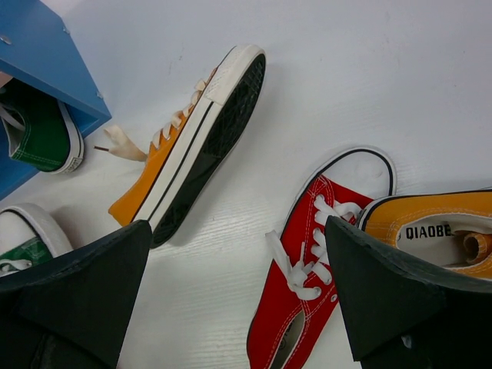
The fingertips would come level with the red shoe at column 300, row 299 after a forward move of 1.1 cm.
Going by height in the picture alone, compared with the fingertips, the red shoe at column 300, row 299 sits lower.
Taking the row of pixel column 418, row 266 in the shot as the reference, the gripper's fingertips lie above it.
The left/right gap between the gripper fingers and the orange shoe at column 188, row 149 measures 5.0 cm to the left.
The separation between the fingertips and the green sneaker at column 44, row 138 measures 32.2 cm.
